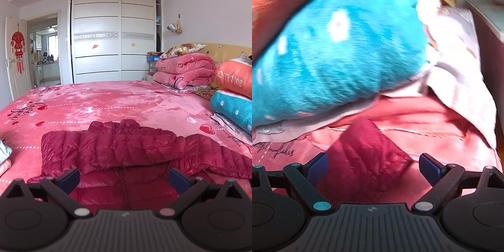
From the lens, the spot at pixel (x=470, y=242) is about 3.9 centimeters away.
Looking through the camera, the spot at pixel (x=280, y=230) is about 4.3 centimeters away.
In this image, the depth of the spot at pixel (x=442, y=190) is roughly 7.0 centimeters.
